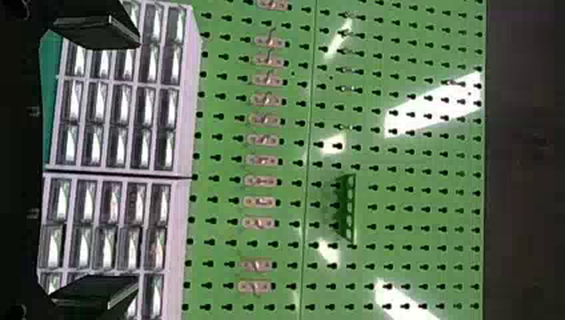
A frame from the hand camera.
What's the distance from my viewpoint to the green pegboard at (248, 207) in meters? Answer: The green pegboard at (248, 207) sits about 0.687 m away.
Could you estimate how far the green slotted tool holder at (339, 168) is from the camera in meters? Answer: About 0.739 m.
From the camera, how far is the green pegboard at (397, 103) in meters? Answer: Estimated at 0.757 m.
